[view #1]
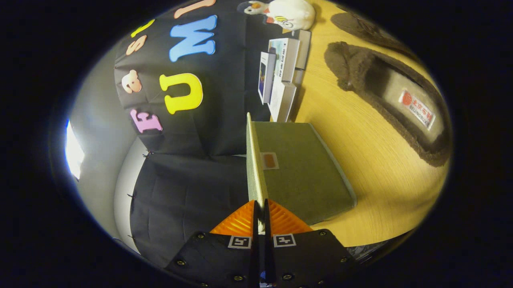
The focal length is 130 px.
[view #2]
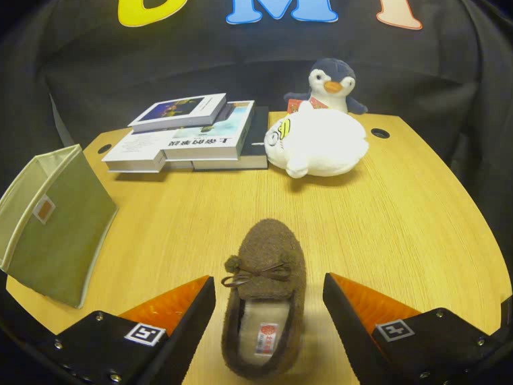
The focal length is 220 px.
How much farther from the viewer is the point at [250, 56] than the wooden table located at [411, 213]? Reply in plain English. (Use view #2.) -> The depth of the point at [250, 56] exceeds that of the wooden table located at [411, 213] by 27.3 centimetres.
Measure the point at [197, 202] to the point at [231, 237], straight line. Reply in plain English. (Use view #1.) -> A straight line from the point at [197, 202] to the point at [231, 237] would be 97.4 centimetres long.
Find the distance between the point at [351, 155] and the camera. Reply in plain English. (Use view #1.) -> The depth at the point at [351, 155] is 20.4 centimetres.
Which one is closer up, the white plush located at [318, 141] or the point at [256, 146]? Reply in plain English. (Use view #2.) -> Between the white plush located at [318, 141] and the point at [256, 146], the one closer to the camera is the white plush located at [318, 141].
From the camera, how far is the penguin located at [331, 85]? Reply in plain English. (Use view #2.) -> From the lens, the penguin located at [331, 85] is about 38.1 centimetres away.
